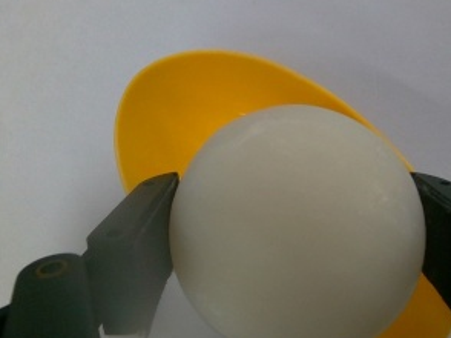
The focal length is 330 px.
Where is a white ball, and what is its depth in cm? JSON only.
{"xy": [298, 215], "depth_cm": 7.7}
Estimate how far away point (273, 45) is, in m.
0.171
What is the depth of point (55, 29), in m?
0.198
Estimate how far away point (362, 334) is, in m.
0.080
